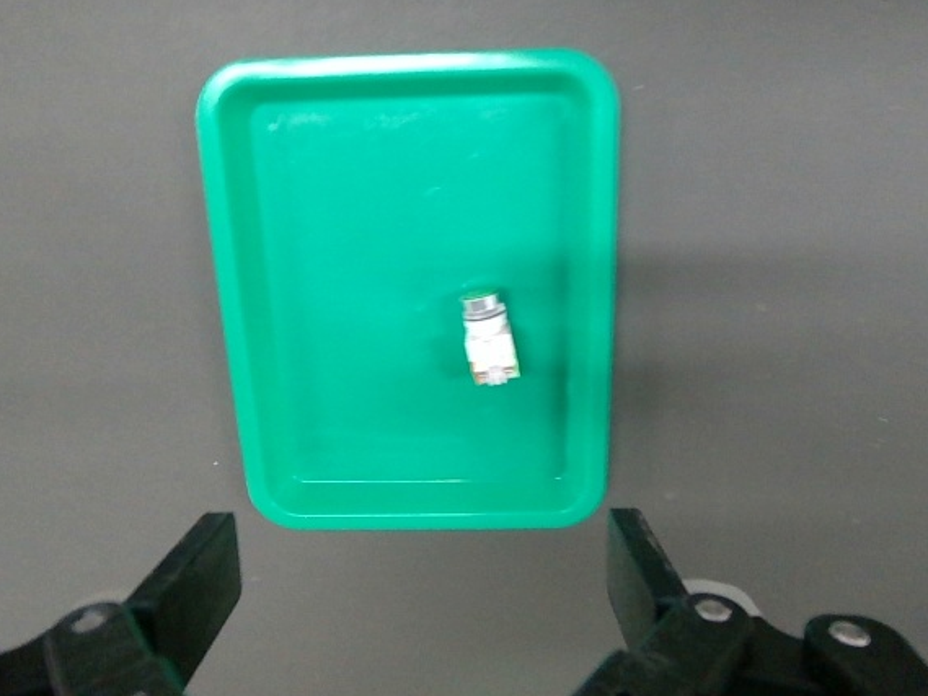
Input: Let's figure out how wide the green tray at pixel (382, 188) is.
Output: 263 millimeters.
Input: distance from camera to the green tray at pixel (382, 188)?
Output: 431 millimeters.
